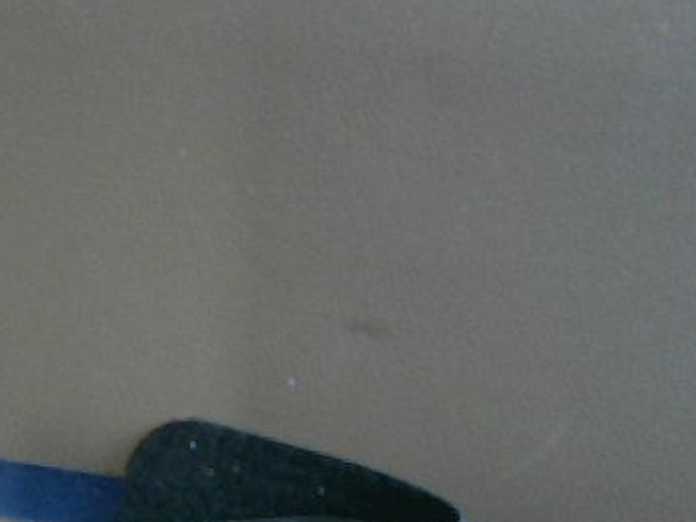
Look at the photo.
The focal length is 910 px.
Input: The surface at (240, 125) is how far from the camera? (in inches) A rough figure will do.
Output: about 6in
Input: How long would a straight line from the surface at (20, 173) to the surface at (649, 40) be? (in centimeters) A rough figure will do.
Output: about 11cm
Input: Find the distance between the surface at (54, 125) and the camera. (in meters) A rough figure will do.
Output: about 0.16m
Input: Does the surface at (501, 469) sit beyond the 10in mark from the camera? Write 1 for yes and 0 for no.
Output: 0
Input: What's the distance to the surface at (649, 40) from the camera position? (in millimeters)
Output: about 145mm
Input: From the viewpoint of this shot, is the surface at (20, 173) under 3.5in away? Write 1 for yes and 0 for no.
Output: 0
